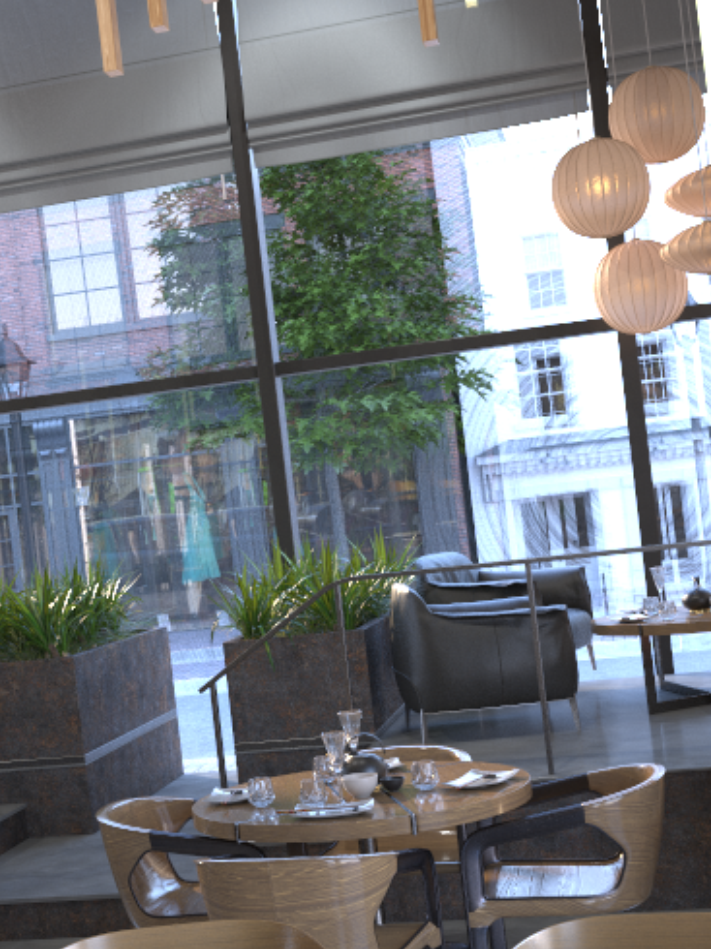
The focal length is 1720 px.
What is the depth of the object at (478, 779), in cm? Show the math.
Edge pixels: (449, 781), (520, 776)
Physical size ≈ 22.6 cm
Size in pixels = √((520 − 449)² + (781 − 776)²) = 71 px
Depth = focal length × physical size ÷ size in pixels = 1720 × 22.6 ÷ 71 = 547.5 cm
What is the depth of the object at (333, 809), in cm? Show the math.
Edge pixels: (292, 813), (374, 805)
Physical size ≈ 25.0 cm
Size in pixels = √((374 − 292)² + (813 − 805)²) = 82 px
Depth = focal length × physical size ÷ size in pixels = 1720 × 25.0 ÷ 82 = 524.4 cm
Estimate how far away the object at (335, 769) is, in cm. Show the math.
Edge pixels: (332, 730), (340, 802)
Physical size ≈ 22.4 cm
Size in pixels = √((340 − 332)² + (802 − 730)²) = 72 px
Depth = focal length × physical size ÷ size in pixels = 1720 × 22.4 ÷ 72 = 535.1 cm
